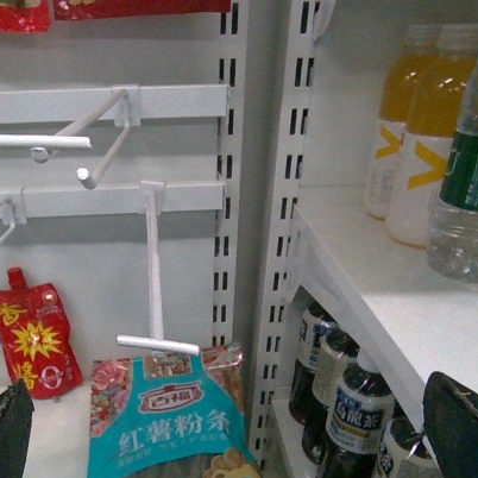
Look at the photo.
How far from the camera would you say the teal snack packet seen at <183, 477> is in m? It may not be in the frame, in which case answer "n/a".
0.457 m

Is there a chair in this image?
nope

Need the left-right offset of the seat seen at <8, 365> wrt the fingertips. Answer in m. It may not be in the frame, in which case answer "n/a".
n/a

